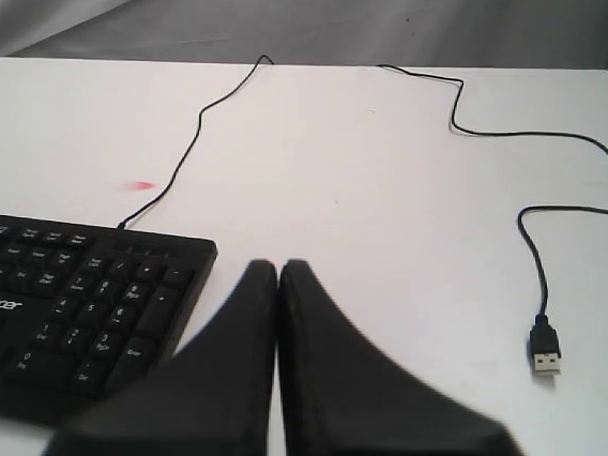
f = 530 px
Input: does the gripper need to shift left to line up with the keyboard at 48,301
Output: yep
Input: If I'm looking through this camera, how far away is the keyboard? In centimeters, please.
Output: 32.7
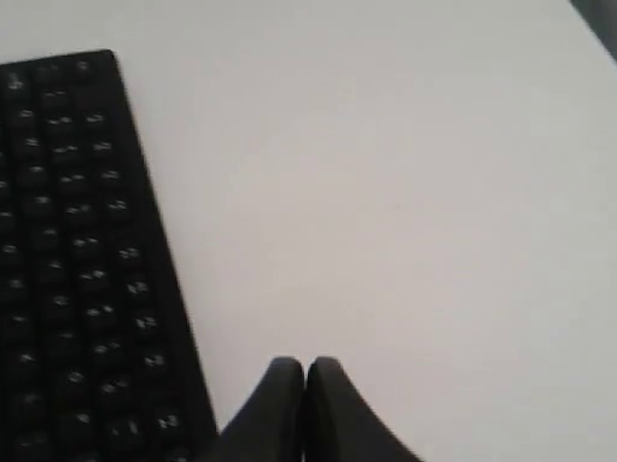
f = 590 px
Input: does the gripper need to shift left to line up with the keyboard at 31,303
Output: yep
Input: If I'm looking through this camera, how far away is the keyboard at 31,303? In centimeters, please.
Output: 28.7
